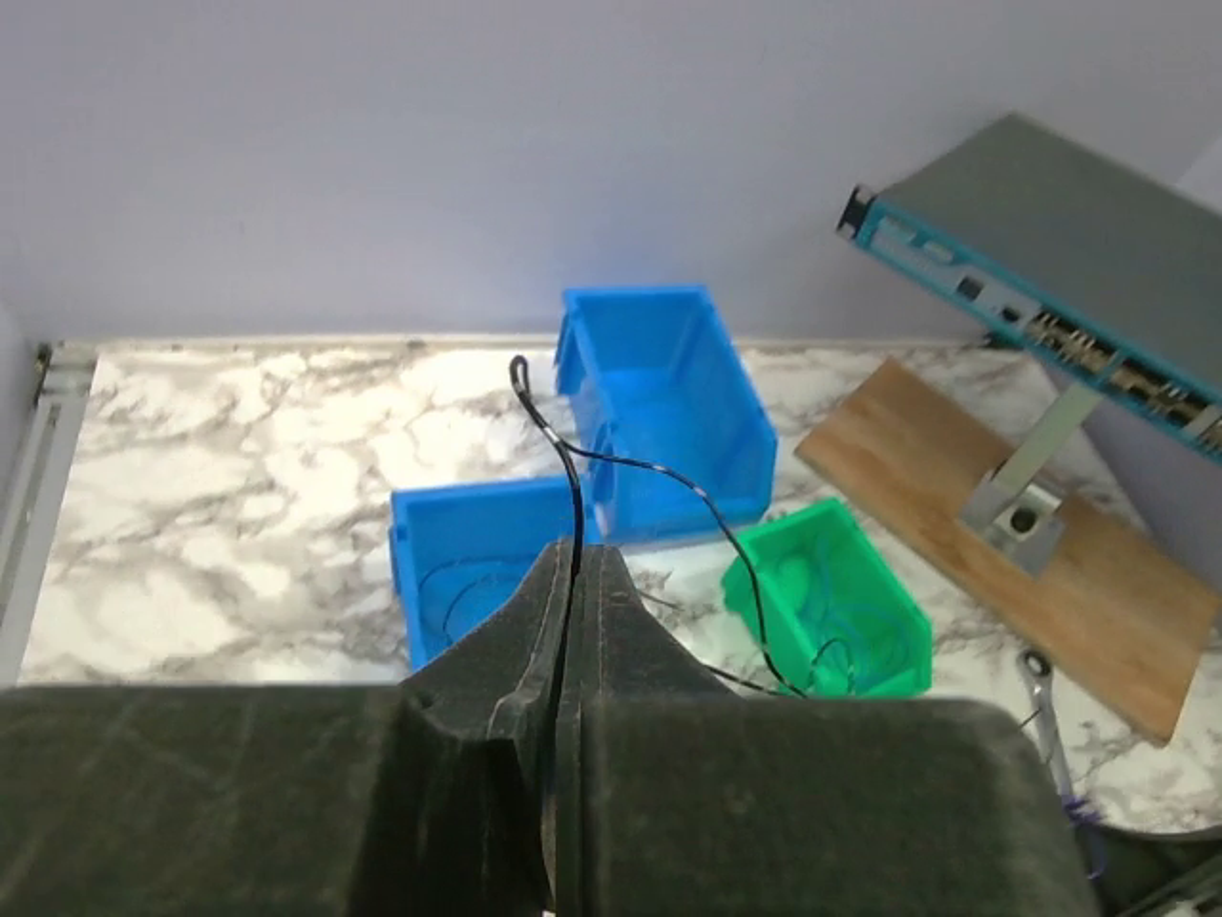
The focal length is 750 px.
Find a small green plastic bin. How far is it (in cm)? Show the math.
Location: (850, 635)
Edge pixels: (768, 632), (902, 587)
Span in the image = √((902 − 768)² + (632 − 587)²) = 141 px
Physical span ≈ 12.4 cm
Distance = focal length × physical span / span in the image = 750 × 12.4 / 141 = 66.0 cm
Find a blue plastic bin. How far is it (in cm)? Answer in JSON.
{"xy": [655, 383], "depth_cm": 82.8}
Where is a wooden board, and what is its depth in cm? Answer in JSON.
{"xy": [1114, 610], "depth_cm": 76.3}
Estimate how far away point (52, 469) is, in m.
0.639
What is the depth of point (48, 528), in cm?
60.6
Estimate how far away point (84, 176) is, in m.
0.599
